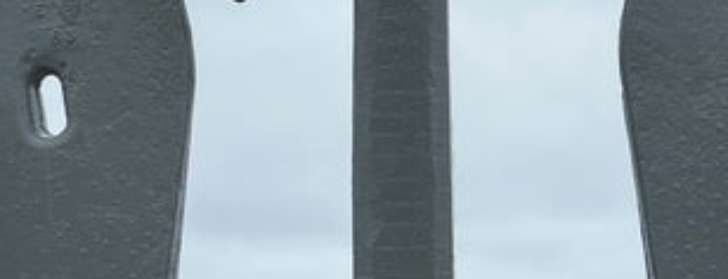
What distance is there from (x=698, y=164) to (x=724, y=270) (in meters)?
0.27

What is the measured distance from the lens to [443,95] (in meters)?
4.36

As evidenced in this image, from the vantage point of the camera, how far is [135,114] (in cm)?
431

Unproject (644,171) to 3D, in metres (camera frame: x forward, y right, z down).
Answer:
(4.26, 0.70, 0.08)

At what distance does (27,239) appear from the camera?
4345 millimetres

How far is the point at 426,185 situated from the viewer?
4275 mm

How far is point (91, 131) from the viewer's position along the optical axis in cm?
432

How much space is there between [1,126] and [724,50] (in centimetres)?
185

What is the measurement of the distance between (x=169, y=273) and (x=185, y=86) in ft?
1.59

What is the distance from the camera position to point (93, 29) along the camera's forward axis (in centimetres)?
434

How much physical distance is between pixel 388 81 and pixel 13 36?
100 cm

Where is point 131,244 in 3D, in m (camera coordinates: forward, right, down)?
(4.30, -0.60, 0.27)

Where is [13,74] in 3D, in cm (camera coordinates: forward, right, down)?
(440, -92, -17)

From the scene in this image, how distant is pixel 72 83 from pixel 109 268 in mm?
490

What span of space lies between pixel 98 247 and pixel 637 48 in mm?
1450

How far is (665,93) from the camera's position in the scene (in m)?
4.23

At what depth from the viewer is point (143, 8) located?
4350 millimetres

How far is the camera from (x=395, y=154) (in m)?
4.28
